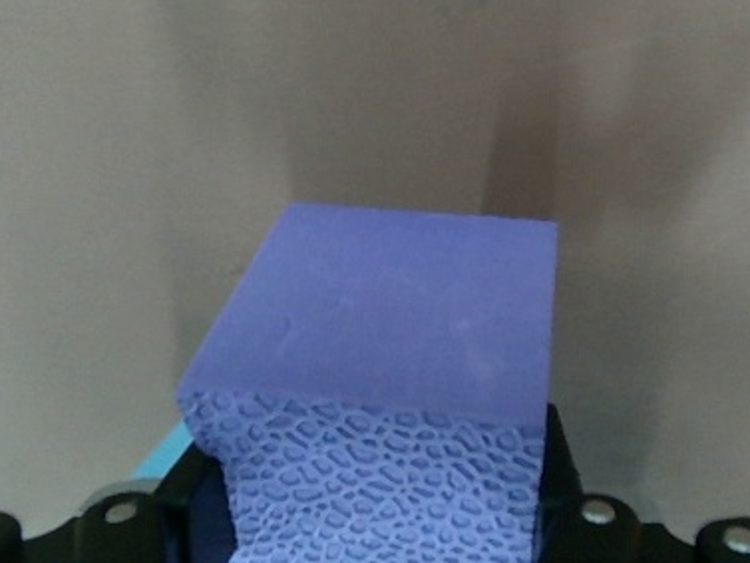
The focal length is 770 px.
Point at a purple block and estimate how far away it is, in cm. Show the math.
Position in the image: (363, 388)
Edges: (182, 410), (541, 438)
Apparent size = √((541 - 182)² + (438 - 410)²) = 360 px
Actual size ≈ 5.7 cm
Distance = focal length × actual size / apparent size = 770 × 5.7 / 360 = 12.2 cm
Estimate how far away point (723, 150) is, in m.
0.174
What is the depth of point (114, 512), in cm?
11.4
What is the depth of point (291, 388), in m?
0.120
